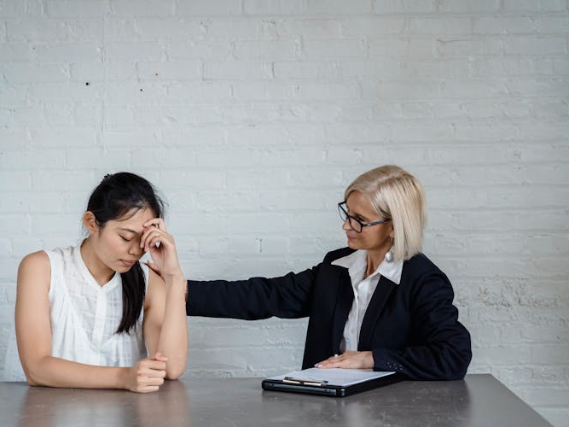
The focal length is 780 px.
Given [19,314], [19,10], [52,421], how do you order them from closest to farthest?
[52,421]
[19,314]
[19,10]

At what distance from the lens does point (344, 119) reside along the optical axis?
3.41 metres

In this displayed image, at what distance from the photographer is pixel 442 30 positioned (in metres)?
3.41

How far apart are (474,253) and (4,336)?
2.10 m

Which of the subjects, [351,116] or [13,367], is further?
[351,116]

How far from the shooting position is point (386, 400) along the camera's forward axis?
2.03m

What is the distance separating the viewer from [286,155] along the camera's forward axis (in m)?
3.40

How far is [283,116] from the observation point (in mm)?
3400

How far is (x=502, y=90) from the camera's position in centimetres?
342

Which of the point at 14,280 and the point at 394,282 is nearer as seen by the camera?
the point at 394,282

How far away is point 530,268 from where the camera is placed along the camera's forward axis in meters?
3.44

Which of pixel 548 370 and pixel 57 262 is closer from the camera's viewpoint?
pixel 57 262

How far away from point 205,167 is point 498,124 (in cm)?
130

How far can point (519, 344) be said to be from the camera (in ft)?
11.3

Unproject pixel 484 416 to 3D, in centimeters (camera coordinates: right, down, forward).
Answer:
(48, 48, 186)

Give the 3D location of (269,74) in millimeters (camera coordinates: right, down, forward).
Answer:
(-63, -605, 3394)

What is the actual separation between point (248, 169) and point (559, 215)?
138cm

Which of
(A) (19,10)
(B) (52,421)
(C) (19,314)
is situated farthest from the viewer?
(A) (19,10)

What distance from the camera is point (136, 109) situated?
3.39 meters

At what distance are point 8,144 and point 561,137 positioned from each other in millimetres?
2425

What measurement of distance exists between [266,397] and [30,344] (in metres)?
0.72

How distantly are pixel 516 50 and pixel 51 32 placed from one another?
2.04 m

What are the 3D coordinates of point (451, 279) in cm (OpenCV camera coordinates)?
(74, 29, 344)
